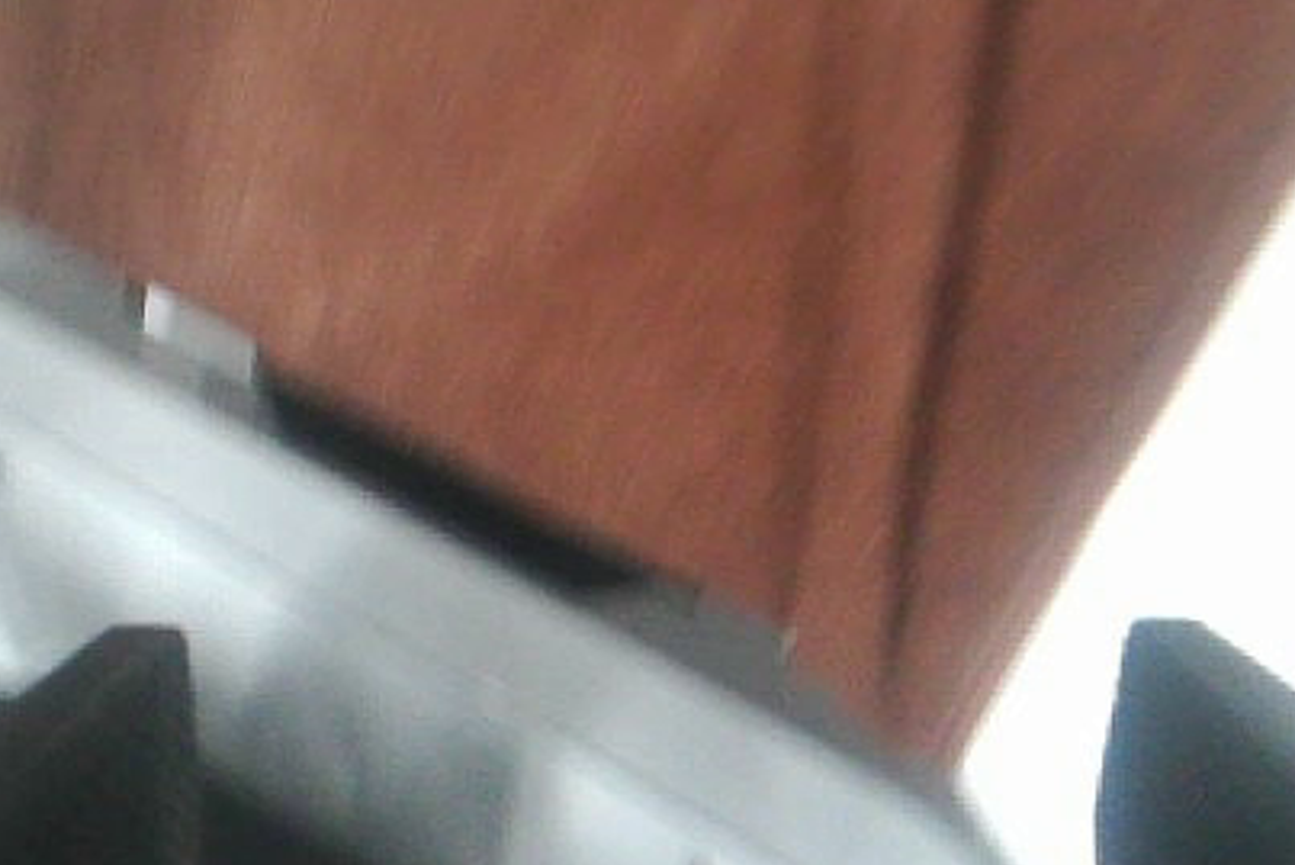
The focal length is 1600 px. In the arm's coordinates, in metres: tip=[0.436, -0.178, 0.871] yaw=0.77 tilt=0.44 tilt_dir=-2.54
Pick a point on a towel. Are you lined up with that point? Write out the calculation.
Towel: at (580, 30)
Where the gripper would land: (900, 436)
Error right in the picture ≈ -0.042 m
Error up in the picture ≈ 0.043 m
Picture right, in the arm's axes = (cos(yaw), sin(yaw)) = (cos(0.77), sin(0.77)) = (0.718, 0.696)
Picture up, in the arm's axes = (-sin(yaw), cos(yaw)) = (-0.696, 0.718)
Move = error right × picture right + error up × picture up = -0.042 × (0.718, 0.696) + 0.043 × (-0.696, 0.718) = (-0.060, 0.002) m
New position = tip + move = (0.436, -0.178) + (-0.060, 0.002) = (0.376, -0.176) m
Length of the move = √((-0.060)² + 0.002²) = 0.060 m
Lined up (within 0.02 m)? 0.060 ≥ 0.02, so no
